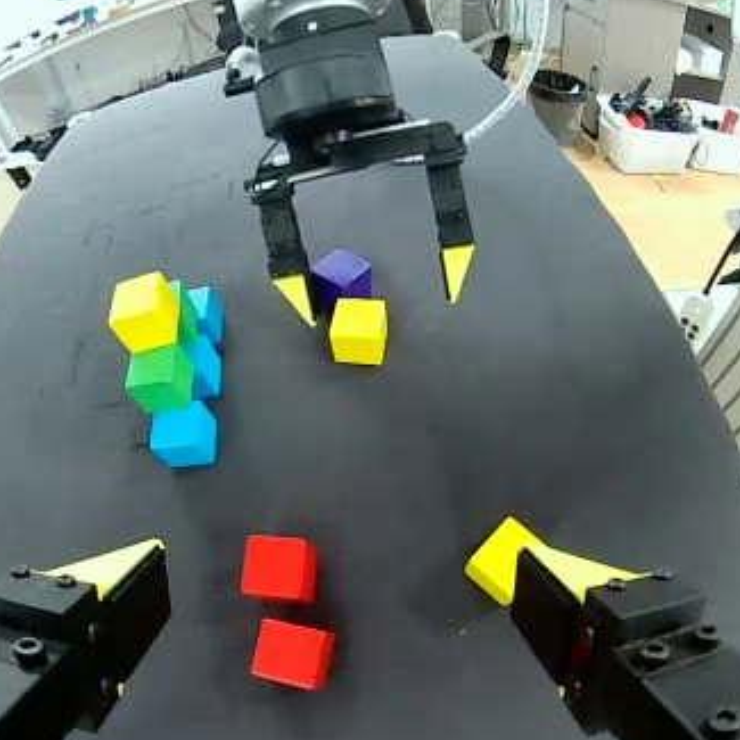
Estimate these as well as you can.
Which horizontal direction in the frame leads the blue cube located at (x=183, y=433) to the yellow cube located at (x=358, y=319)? Right.
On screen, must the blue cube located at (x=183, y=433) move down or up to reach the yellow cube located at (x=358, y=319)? Up.
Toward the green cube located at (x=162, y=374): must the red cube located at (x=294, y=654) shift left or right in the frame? Left.
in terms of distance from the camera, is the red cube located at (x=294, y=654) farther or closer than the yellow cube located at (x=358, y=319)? Closer.
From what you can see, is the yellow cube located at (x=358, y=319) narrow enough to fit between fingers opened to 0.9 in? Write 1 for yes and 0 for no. 0
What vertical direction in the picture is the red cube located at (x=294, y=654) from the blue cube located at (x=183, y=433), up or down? Down.
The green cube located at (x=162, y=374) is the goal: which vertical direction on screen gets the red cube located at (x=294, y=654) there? Up.
